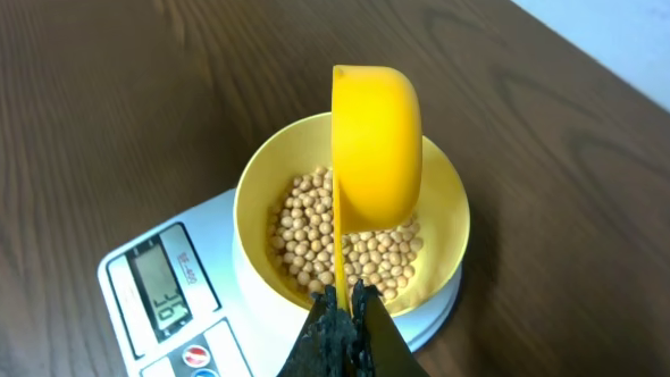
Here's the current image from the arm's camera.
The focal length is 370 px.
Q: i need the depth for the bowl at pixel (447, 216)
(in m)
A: 0.198 m
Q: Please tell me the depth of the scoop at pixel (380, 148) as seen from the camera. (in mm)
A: 111 mm
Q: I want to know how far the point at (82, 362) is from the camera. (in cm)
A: 22.1 cm
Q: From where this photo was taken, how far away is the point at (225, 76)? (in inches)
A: 13.7 in
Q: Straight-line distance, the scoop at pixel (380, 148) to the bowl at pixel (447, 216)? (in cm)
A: 10.2 cm
